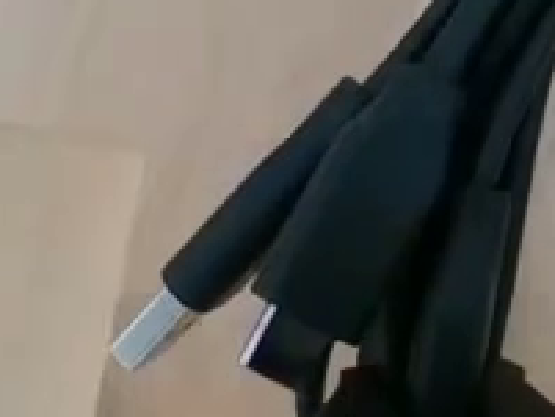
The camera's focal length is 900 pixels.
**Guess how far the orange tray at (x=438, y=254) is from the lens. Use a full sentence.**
The camera can't see the orange tray from here.

